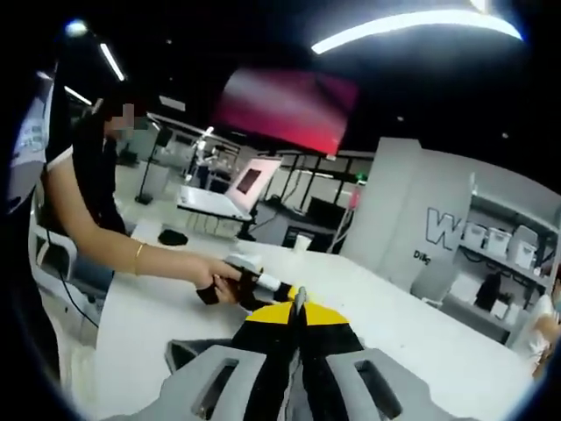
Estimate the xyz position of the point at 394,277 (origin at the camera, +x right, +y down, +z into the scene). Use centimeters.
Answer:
(151.9, 86.1, 234.1)

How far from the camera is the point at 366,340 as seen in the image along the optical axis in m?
0.348

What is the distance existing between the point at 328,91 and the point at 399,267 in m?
2.544

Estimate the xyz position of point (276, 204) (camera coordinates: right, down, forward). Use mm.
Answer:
(-228, -232, 3047)

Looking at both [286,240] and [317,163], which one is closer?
[286,240]

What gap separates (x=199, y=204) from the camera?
0.580 meters

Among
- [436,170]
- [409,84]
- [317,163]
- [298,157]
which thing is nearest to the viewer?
[409,84]

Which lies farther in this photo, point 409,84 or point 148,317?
point 409,84

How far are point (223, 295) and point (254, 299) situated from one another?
5.2cm

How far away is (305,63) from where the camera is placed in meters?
0.618

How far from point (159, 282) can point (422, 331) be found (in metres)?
0.776

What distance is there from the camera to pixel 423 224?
215.6cm

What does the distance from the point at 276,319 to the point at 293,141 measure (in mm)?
641

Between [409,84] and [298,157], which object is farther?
[298,157]

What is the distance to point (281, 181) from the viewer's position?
5.795m

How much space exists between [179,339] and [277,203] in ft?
9.805

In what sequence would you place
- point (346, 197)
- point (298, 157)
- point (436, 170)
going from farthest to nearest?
point (298, 157), point (346, 197), point (436, 170)

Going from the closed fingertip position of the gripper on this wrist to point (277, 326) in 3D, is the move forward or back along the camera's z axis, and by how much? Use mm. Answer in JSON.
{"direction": "back", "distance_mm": 46}

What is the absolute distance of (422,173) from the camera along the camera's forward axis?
2277 mm

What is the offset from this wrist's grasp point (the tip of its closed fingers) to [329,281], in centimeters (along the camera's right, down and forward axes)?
(13.9, 18.6, 55.8)

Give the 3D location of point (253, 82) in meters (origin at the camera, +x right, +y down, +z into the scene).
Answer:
(-0.166, -0.616, 0.666)

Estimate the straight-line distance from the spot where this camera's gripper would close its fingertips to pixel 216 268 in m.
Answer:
0.210

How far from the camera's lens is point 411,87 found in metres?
1.444

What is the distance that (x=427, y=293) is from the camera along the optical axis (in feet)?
4.171

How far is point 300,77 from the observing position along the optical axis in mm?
616

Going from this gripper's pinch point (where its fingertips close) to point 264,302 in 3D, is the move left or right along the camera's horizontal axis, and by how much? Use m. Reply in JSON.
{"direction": "left", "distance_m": 0.054}
